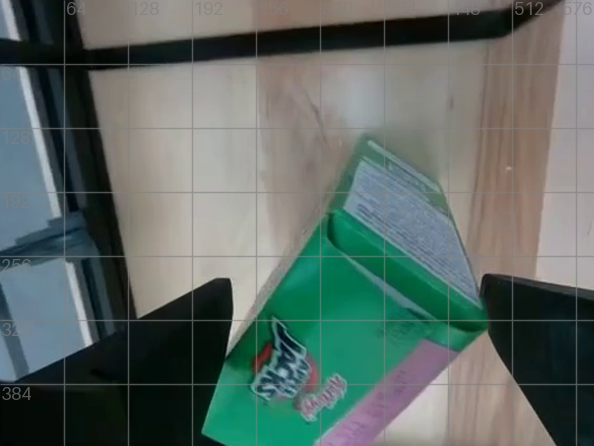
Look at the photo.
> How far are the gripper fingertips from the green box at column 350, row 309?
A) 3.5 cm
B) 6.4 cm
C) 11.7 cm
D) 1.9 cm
D
